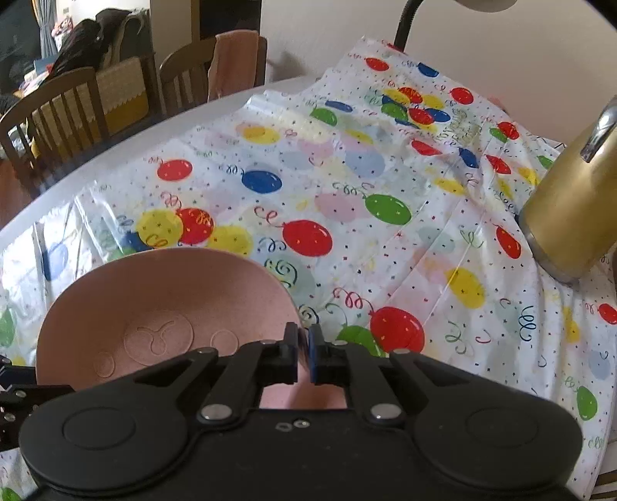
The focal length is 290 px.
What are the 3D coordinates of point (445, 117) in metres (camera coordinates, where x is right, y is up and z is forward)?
(0.264, 0.268, 0.436)

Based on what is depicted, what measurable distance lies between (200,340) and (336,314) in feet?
0.340

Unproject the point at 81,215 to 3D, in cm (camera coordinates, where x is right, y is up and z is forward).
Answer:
(-25.3, 5.3, 25.5)

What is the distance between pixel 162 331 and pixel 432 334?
205mm

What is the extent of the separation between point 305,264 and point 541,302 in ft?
0.873

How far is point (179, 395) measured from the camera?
5.9 centimetres

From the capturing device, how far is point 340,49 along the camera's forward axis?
2.276 feet

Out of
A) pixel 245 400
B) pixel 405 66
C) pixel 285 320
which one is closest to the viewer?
pixel 245 400

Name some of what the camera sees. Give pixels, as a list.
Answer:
- lamp stem [405, 23]

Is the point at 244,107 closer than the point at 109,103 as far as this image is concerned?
Yes

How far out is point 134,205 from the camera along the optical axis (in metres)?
0.268

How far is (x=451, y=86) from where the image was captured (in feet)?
1.455

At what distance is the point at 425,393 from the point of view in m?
0.061

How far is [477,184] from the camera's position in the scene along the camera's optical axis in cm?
33.4

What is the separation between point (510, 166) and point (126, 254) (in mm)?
553

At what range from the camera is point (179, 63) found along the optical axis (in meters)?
0.613

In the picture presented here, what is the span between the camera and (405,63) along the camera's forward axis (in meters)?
0.462

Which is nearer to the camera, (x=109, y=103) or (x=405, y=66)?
(x=405, y=66)
